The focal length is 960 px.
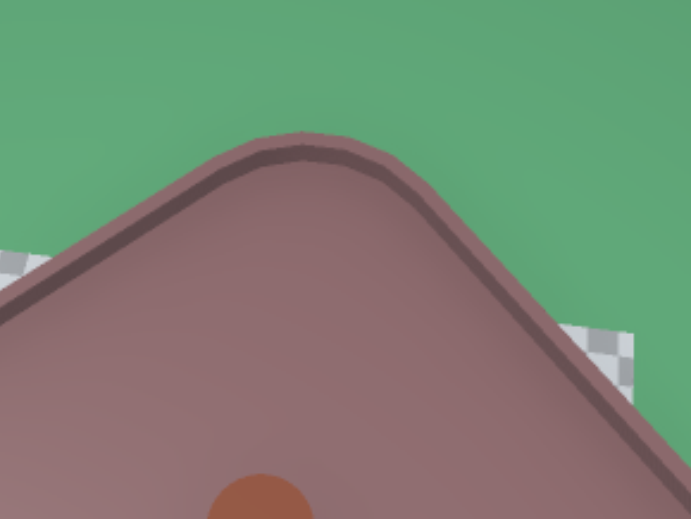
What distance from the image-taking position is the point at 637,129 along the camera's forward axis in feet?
1.324

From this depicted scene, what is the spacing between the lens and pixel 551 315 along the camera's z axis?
0.367 metres

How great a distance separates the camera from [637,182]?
1.289 ft

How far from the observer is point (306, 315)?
14.18 inches

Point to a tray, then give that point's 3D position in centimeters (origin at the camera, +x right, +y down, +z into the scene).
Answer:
[220,372], at (-4.6, 4.2, 34.9)

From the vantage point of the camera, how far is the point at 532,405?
348 mm
